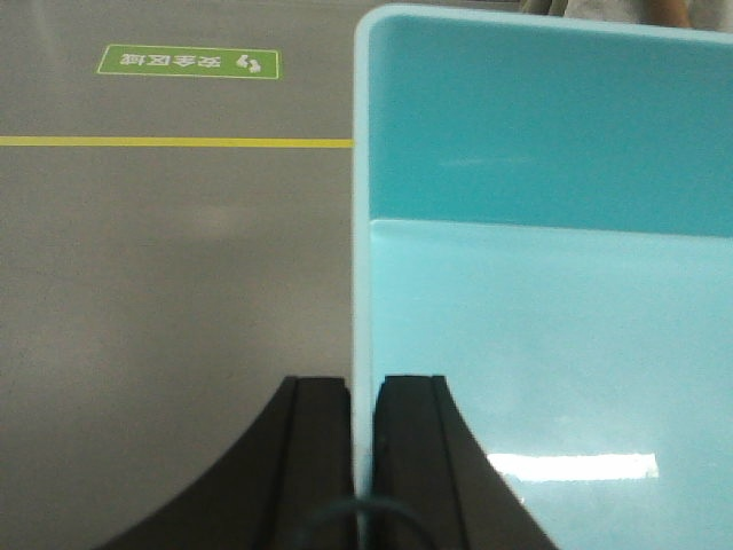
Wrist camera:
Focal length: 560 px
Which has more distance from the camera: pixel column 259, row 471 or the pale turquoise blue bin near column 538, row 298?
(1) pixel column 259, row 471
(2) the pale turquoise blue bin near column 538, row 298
2

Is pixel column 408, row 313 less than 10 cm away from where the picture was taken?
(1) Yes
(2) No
2

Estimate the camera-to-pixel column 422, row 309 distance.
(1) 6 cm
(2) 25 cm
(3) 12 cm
2

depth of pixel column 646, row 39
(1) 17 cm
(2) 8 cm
1

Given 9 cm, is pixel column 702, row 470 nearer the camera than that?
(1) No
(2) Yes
1

